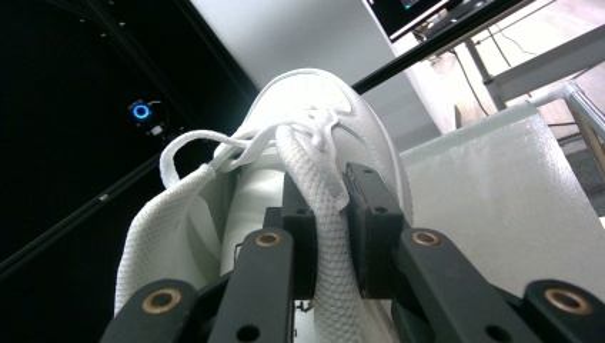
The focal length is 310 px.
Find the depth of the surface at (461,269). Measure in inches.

Its depth is about 2.4 in.

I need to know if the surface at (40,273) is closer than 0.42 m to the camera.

no

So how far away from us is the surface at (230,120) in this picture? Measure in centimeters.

The surface at (230,120) sits about 155.4 cm away.

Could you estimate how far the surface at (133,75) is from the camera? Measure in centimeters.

138.8 cm or so.

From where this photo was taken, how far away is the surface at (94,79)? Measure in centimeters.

Maybe 126.0 cm.

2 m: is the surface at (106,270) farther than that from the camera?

no

